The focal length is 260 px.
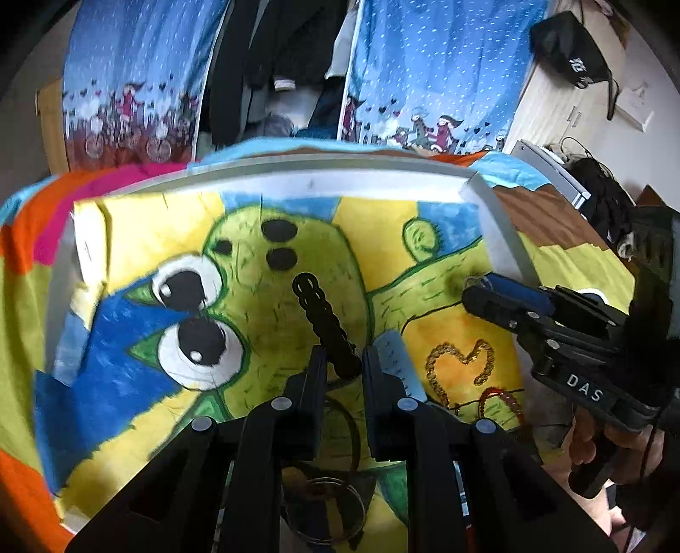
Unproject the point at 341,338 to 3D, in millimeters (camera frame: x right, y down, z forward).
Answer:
(0, 25, 123)

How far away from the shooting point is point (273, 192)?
177mm

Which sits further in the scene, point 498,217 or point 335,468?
point 498,217

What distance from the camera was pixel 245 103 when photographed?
0.630 meters

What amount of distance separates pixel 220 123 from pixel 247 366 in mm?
826

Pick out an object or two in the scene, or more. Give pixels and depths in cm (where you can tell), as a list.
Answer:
- shallow white tray [502,221]: 19.4 cm
- light blue strip [398,362]: 12.7 cm
- red cord [506,400]
- gold chain [484,353]
- black beaded bracelet [319,315]

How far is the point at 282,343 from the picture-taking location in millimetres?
144

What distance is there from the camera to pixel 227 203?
16.5 centimetres

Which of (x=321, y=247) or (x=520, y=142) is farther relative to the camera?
(x=520, y=142)

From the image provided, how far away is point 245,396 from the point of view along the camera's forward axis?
0.128m

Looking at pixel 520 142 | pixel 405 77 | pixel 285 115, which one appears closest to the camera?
pixel 405 77

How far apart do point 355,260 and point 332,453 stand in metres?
0.122

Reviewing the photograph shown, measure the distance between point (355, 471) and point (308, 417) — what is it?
0.266 feet

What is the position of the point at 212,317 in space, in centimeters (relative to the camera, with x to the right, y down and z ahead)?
(-7.7, 1.9, 14.2)

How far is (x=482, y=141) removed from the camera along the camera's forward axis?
729mm

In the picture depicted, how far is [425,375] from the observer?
5.99 inches

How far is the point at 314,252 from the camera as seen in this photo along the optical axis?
17.1cm

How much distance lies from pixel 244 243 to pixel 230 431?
0.125m
